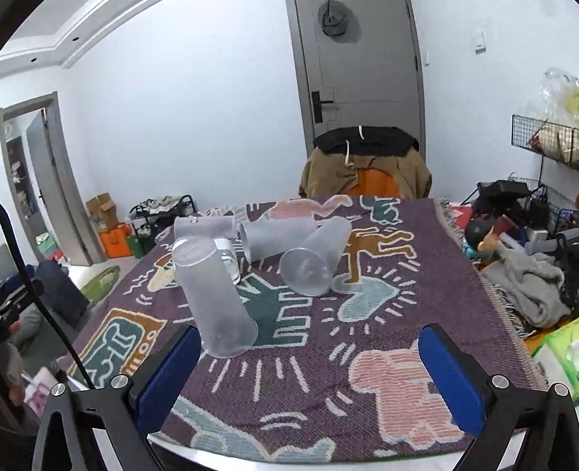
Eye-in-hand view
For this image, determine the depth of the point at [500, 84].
616 millimeters
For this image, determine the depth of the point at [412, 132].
1651 millimeters
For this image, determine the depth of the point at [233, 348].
334 millimeters
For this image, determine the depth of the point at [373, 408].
223 millimeters
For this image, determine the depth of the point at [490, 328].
261 millimeters
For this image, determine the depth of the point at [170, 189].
2165 millimeters
